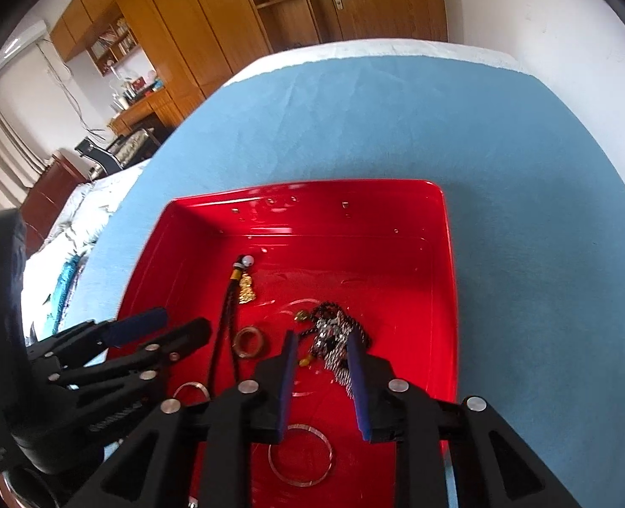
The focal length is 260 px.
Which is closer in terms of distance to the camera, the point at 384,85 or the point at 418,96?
the point at 418,96

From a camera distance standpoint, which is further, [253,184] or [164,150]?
[164,150]

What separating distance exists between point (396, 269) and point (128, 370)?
198mm

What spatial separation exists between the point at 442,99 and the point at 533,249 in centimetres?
31.4

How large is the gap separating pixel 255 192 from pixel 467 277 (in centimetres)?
18.8

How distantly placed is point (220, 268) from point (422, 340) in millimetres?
199

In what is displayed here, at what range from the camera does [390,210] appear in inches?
7.71

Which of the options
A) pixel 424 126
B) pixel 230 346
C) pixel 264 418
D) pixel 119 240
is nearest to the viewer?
pixel 264 418

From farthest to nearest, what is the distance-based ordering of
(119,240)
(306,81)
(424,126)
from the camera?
(306,81)
(119,240)
(424,126)

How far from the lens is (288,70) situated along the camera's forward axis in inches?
23.58

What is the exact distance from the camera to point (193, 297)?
9.70 inches

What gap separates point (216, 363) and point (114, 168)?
2298 mm

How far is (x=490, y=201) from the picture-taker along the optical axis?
0.218 metres

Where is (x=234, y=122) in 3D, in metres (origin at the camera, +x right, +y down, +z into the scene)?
(-0.156, -0.263, 0.456)

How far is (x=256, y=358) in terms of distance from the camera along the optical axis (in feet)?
0.650

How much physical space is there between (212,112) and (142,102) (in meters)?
2.297

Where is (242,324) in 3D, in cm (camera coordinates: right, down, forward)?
(-6.1, 6.1, 21.7)

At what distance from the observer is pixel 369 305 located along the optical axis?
0.196 metres

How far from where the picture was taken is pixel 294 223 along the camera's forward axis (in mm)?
241

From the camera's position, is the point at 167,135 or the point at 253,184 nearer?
the point at 253,184

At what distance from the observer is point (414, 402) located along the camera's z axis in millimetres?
63

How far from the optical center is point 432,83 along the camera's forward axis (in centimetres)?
39.1

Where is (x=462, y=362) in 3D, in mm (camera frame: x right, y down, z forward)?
(107, 76, 151)
